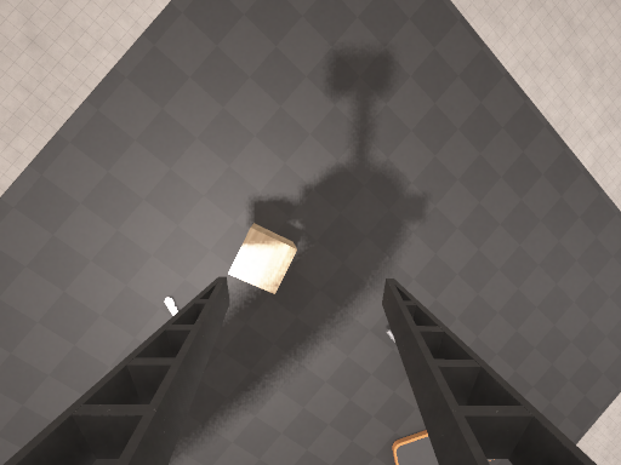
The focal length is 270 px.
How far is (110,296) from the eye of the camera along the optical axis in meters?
0.271

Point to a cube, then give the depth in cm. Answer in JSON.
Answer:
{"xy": [263, 258], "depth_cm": 24.3}

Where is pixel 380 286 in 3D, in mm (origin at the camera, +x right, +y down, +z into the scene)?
(81, 63, 313)

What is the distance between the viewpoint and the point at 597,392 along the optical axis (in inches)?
15.03

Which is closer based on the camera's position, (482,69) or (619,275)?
(482,69)

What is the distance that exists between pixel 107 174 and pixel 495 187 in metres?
0.419

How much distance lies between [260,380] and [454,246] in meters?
0.275

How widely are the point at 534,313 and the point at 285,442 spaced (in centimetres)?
35.3

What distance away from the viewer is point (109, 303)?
0.893 feet

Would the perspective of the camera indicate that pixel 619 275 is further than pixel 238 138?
Yes

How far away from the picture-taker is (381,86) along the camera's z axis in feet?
0.938

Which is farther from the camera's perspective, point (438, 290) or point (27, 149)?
point (27, 149)

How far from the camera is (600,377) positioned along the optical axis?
0.379 meters

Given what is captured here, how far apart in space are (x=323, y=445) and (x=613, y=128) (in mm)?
1489

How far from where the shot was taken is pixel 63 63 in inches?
29.37

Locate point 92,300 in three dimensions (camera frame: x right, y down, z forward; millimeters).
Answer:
(-218, 69, 270)

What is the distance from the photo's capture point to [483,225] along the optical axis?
32.3 cm

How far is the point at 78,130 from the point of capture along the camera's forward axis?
9.84 inches
